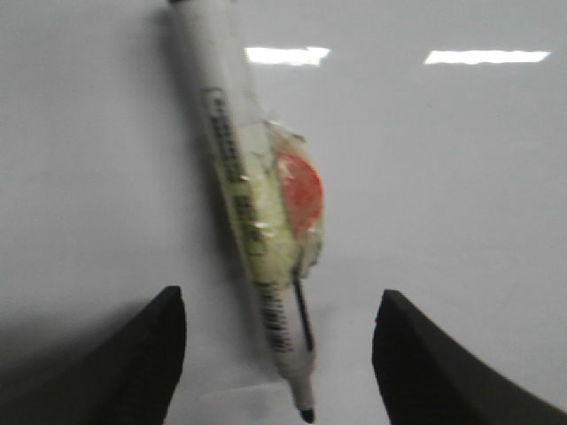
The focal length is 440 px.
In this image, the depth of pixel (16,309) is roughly 128 millimetres.
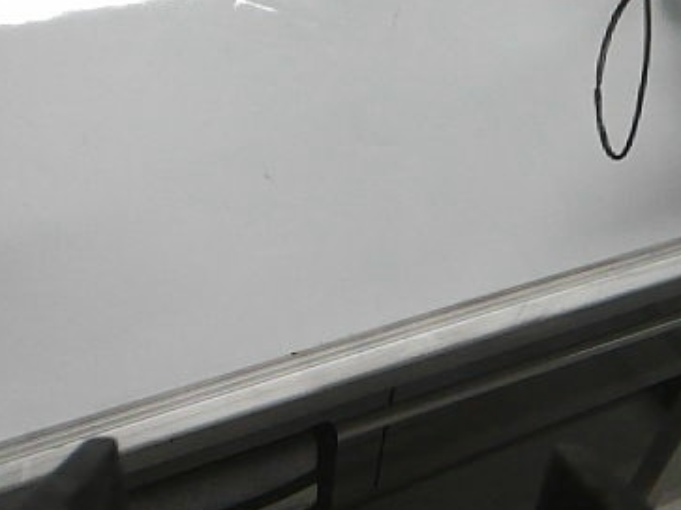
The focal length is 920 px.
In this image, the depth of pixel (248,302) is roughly 366 millimetres.
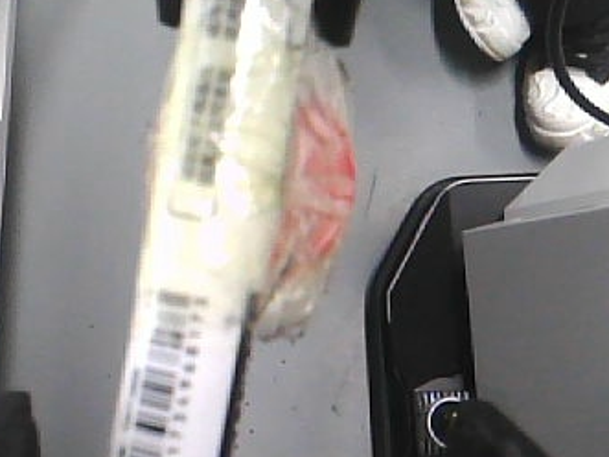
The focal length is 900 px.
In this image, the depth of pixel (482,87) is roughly 1120 millimetres.
